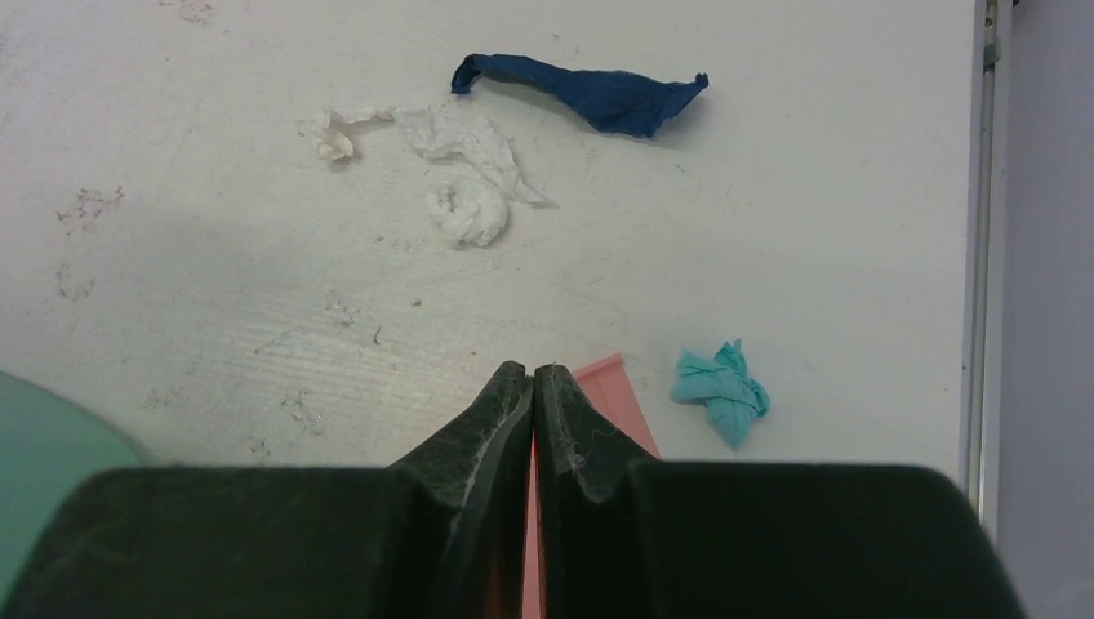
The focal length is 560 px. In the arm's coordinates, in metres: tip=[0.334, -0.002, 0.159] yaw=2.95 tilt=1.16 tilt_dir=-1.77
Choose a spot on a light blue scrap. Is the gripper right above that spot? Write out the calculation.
Light blue scrap: at (716, 381)
Where the gripper would land: (529, 424)
Offset right in the image: about 0.098 m
Offset up in the image: about 0.022 m
Image right, in the arm's axes = (cos(yaw), sin(yaw)) = (cos(2.95), sin(2.95)) = (-0.982, 0.190)
Image up, in the arm's axes = (-sin(yaw), cos(yaw)) = (-0.190, -0.982)
Move = offset right * image right + offset up * image up = 0.098 * (-0.982, 0.190) + 0.022 * (-0.190, -0.982) = (-0.100, -0.003) m
Goal = tip + move = (0.334, -0.002) + (-0.100, -0.003) = (0.234, -0.005) m
Length of the move = sqrt((-0.100)^2 + (-0.003)^2) = 0.100 m
Lined up (within 0.02 m)? 0.100 >= 0.02, so no
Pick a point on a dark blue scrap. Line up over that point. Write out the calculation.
Dark blue scrap: at (625, 102)
Where the gripper would land: (529, 424)
Offset right in the image: about 0.056 m
Offset up in the image: about 0.194 m
Image right, in the arm's axes = (cos(yaw), sin(yaw)) = (cos(2.95), sin(2.95)) = (-0.982, 0.190)
Image up, in the arm's axes = (-sin(yaw), cos(yaw)) = (-0.190, -0.982)
Move = offset right * image right + offset up * image up = 0.056 * (-0.982, 0.190) + 0.194 * (-0.190, -0.982) = (-0.092, -0.180) m
Goal = tip + move = (0.334, -0.002) + (-0.092, -0.180) = (0.242, -0.182) m
Length of the move = sqrt((-0.092)^2 + (-0.180)^2) = 0.202 m
Already lined up (within 0.02 m)? 0.202 >= 0.02, so no
